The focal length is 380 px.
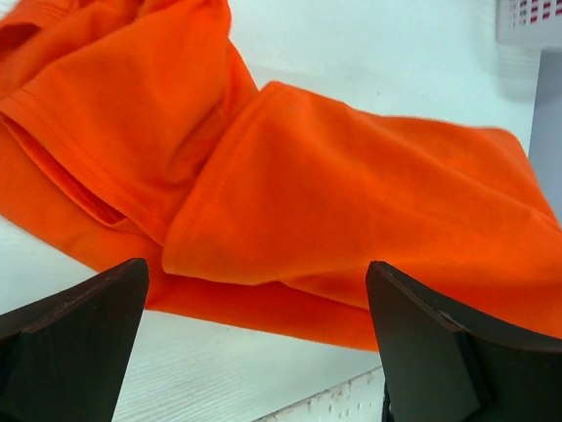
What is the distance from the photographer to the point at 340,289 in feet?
0.596

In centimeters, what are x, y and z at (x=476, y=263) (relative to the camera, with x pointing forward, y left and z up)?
(15.7, -8.0, -2.2)

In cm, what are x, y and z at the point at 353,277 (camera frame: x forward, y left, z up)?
(17.7, -3.3, -3.1)

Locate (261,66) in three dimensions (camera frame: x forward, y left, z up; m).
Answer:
(0.284, 0.015, 0.106)

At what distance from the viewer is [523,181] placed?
0.594 feet

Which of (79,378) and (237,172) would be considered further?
(237,172)

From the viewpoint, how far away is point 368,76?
1.184 feet

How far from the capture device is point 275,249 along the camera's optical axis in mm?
188

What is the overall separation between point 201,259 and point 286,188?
0.190 ft

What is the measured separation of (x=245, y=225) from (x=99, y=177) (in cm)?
8.2

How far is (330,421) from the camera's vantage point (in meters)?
0.378

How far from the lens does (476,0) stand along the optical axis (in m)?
0.470

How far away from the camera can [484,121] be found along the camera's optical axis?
520mm

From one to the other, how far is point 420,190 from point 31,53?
0.201 metres

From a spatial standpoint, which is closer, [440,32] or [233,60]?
[233,60]

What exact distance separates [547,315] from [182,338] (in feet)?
0.702

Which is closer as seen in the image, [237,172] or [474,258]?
[474,258]

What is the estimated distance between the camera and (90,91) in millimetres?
189

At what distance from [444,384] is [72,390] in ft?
0.291

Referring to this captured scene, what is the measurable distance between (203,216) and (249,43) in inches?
5.73

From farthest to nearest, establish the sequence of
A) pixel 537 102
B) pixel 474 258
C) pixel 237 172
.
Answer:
pixel 537 102
pixel 237 172
pixel 474 258

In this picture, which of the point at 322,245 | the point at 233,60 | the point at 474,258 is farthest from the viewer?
the point at 233,60

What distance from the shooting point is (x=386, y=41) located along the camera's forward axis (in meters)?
0.372
